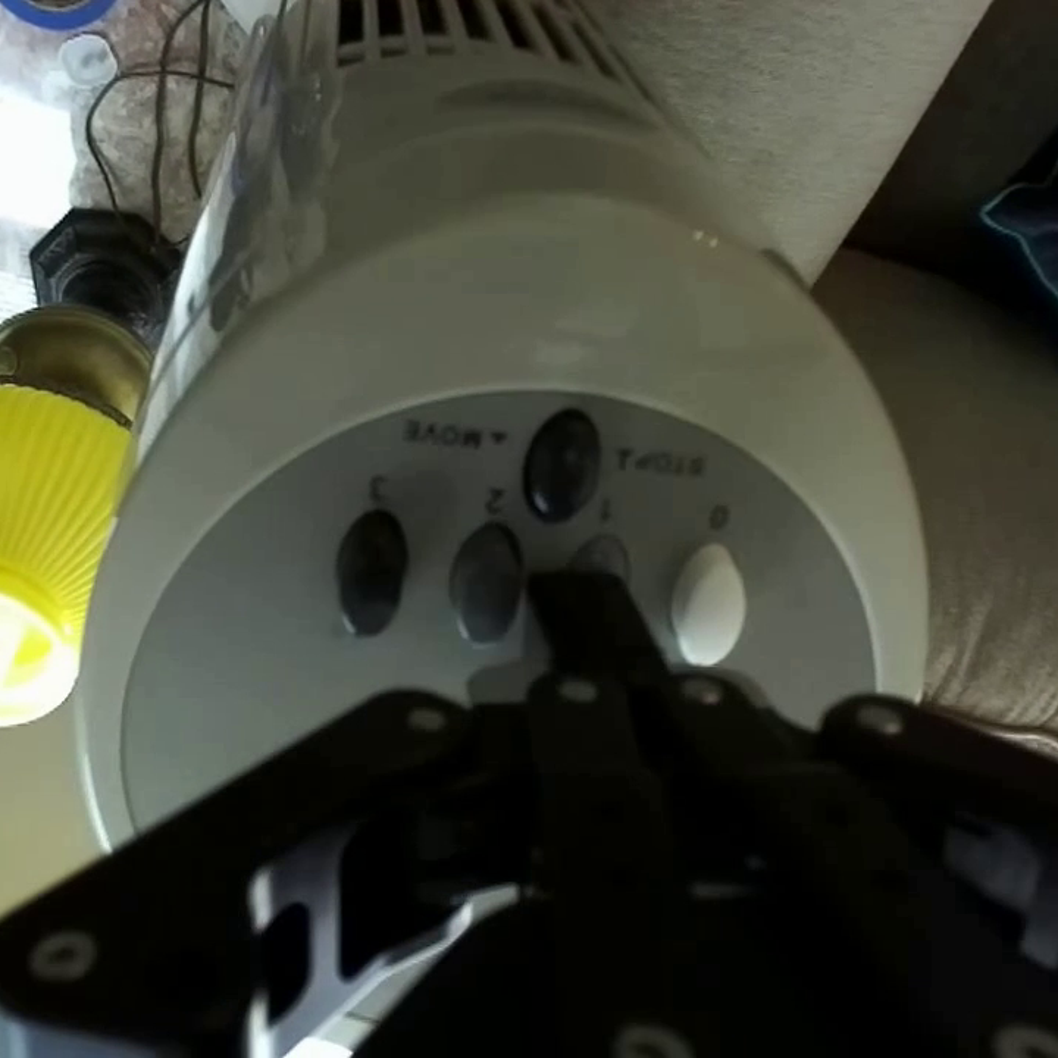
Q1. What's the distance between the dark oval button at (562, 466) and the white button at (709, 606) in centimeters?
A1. 3.3 centimetres

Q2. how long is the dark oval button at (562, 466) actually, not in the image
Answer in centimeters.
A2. 1.7 centimetres

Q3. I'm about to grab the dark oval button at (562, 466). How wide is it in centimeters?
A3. 1.1 centimetres

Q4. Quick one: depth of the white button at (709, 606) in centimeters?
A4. 16.4 centimetres

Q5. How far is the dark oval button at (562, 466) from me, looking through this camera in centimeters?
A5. 15.6 centimetres

